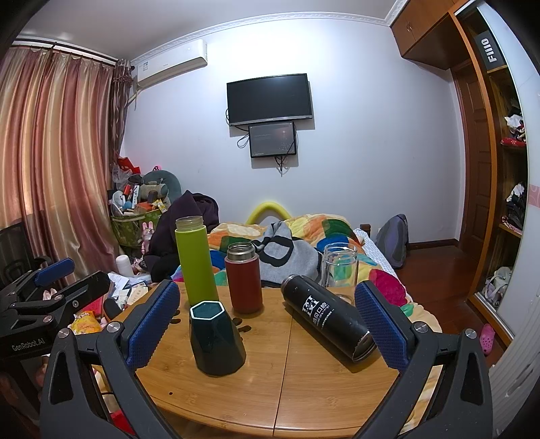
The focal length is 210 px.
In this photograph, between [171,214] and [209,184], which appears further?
[209,184]

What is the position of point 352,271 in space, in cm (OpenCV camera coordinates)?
(14.9, 8.1, 33.0)

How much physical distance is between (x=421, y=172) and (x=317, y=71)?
4.506 feet

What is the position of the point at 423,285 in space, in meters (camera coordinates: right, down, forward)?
(1.246, 0.482, 1.246)

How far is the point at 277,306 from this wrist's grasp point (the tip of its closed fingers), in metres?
0.285

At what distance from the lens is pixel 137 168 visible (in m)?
1.938

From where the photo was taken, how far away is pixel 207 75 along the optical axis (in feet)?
5.361

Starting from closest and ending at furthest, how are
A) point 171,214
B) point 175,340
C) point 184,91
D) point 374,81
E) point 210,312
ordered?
point 210,312
point 175,340
point 171,214
point 374,81
point 184,91

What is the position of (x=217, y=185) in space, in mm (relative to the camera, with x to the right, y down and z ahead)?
(-453, -366, 1939)

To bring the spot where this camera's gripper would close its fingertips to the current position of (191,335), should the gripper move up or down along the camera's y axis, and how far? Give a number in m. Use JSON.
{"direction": "down", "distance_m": 0.104}

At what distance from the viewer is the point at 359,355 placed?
21.0 centimetres

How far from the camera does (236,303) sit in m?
0.366

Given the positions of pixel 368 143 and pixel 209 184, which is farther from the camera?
pixel 209 184

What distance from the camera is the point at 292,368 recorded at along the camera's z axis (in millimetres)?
230

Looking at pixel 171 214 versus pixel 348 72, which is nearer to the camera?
pixel 171 214

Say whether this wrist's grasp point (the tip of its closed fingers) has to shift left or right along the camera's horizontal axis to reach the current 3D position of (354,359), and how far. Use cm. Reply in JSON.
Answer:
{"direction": "right", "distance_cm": 11.4}

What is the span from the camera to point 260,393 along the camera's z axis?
190 millimetres

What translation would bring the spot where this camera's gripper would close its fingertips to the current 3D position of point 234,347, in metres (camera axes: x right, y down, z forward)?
(-0.040, 0.119, 0.101)

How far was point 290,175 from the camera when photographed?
1813mm

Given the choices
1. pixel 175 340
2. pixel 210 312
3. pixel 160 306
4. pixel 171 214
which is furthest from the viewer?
pixel 171 214

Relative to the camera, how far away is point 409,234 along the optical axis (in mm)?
1766

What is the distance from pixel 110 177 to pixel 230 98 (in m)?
1.497

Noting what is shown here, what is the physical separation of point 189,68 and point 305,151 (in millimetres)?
1500

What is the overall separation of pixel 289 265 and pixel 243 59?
77.04 inches

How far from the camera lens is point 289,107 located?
5.206 ft

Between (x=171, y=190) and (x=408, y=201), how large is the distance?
2322 millimetres

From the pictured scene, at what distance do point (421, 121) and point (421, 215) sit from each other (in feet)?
3.144
